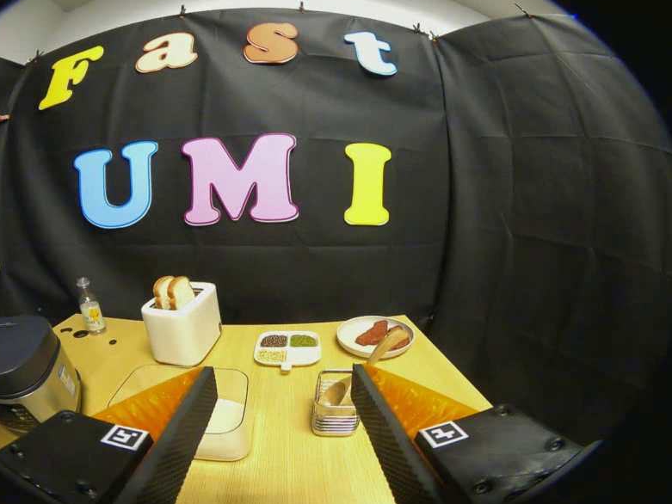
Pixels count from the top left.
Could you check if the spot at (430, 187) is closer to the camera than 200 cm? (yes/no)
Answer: yes
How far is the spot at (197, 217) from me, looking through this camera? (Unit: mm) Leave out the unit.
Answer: 761
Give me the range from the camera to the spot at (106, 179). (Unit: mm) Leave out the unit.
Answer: 615
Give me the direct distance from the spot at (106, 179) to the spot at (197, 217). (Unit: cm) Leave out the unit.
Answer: 35.4
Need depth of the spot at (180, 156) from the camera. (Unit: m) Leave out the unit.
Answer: 0.702
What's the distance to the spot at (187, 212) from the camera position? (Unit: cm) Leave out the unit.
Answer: 74.7
